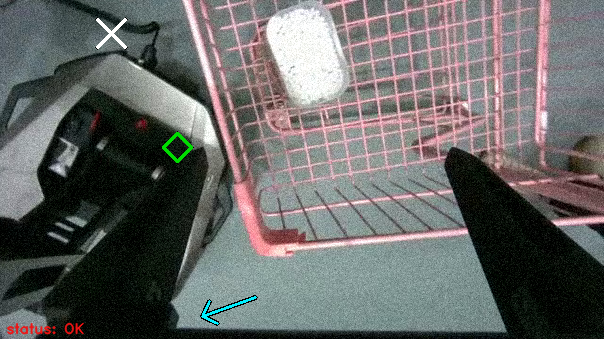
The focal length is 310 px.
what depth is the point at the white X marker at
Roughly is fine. Estimated at 37 in.
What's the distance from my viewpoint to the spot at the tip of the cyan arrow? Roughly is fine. It's roughly 45 in from the lens.
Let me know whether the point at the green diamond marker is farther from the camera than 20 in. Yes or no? Yes.
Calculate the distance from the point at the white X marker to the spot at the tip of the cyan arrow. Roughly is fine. Close to 39 in.
